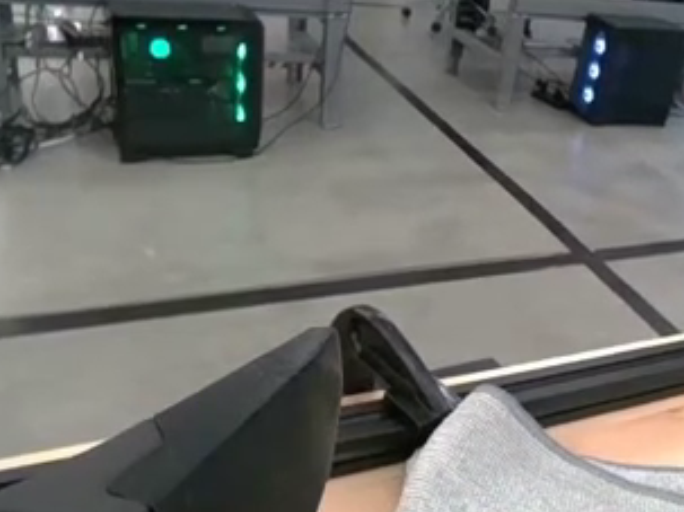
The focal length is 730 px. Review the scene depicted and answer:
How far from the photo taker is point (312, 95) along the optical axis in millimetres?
3160

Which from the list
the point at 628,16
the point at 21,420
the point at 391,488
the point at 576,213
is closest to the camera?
the point at 391,488

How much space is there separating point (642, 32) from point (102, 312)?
8.008ft

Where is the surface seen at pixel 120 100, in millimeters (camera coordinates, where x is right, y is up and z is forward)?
(-668, 485, 2402)

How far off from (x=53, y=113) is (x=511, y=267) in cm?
165.1

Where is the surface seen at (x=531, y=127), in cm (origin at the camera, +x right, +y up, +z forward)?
(82.3, 55.9, 307.7)

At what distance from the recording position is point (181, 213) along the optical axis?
7.258 feet

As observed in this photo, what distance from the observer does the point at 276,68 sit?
3218mm

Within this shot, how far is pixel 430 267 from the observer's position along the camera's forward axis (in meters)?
2.023

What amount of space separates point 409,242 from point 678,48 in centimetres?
181.9

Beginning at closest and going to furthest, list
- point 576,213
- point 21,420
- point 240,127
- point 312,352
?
point 312,352 → point 21,420 → point 576,213 → point 240,127

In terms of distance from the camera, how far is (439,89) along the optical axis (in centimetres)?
343.1

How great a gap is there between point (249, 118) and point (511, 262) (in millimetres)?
1041

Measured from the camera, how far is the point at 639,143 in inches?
119.26

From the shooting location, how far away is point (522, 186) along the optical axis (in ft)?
8.355

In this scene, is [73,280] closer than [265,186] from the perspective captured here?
Yes

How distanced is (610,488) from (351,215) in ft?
6.573

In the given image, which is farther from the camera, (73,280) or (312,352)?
(73,280)

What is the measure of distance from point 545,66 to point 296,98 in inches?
48.07

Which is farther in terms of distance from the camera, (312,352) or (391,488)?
(391,488)

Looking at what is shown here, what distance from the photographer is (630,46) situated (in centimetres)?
299.5

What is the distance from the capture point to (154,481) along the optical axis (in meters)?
0.066

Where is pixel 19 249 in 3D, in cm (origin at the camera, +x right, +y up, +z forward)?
(-79.4, 2.0, 200.9)
